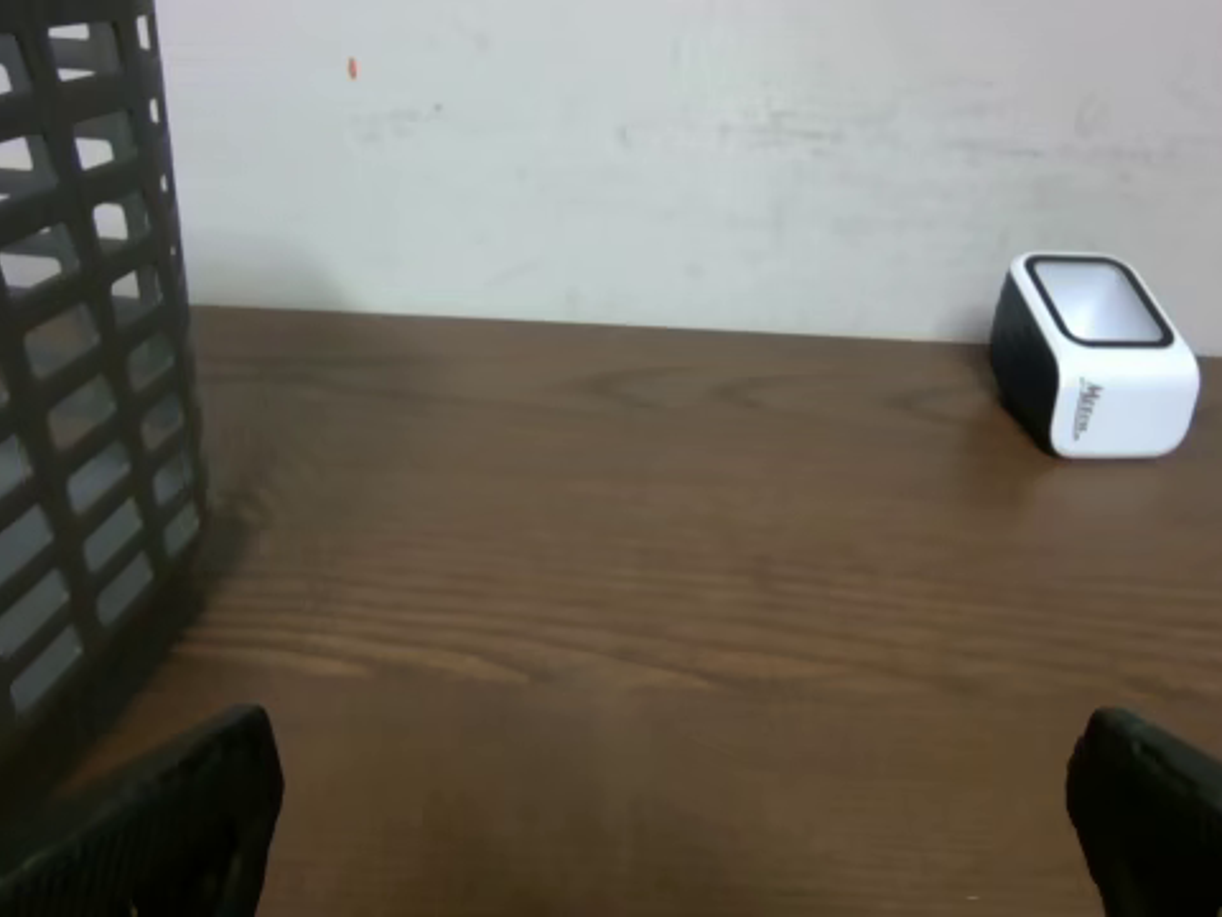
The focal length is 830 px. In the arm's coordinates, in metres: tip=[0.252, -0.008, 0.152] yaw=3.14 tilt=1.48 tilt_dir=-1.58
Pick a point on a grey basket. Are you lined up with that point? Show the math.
Grey basket: pixel (24, 398)
Where the gripper would land if lowered vertically: below the image
Gap right in the image: about -0.170 m
Gap up in the image: about 0.130 m
Image right, in the arm's axes = (cos(yaw), sin(yaw)) = (cos(3.14), sin(3.14)) = (-1.000, 0.002)
Image up, in the arm's axes = (-sin(yaw), cos(yaw)) = (-0.002, -1.000)
Move = gap right * image right + gap up * image up = -0.170 * (-1.000, 0.002) + 0.130 * (-0.002, -1.000) = (0.170, -0.130) m
Target = tip + move = (0.252, -0.008) + (0.170, -0.130) = (0.422, -0.138) m
Length of the move = sqrt(0.170^2 + (-0.130)^2) = 0.214 m
Lined up (within 0.02 m)? 0.214 >= 0.02, so no
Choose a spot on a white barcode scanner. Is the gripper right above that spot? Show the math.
White barcode scanner: pixel (1093, 365)
Where the gripper would land if lowered vertically: below the image
Gap right in the image: about 0.239 m
Gap up in the image: about 0.352 m
Image right, in the arm's axes = (cos(yaw), sin(yaw)) = (cos(3.14), sin(3.14)) = (-1.000, 0.002)
Image up, in the arm's axes = (-sin(yaw), cos(yaw)) = (-0.002, -1.000)
Move = gap right * image right + gap up * image up = 0.239 * (-1.000, 0.002) + 0.352 * (-0.002, -1.000) = (-0.240, -0.352) m
Target = tip + move = (0.252, -0.008) + (-0.240, -0.352) = (0.012, -0.360) m
Length of the move = sqrt((-0.240)^2 + (-0.352)^2) = 0.426 m
Lined up (within 0.02 m)? 0.426 >= 0.02, so no
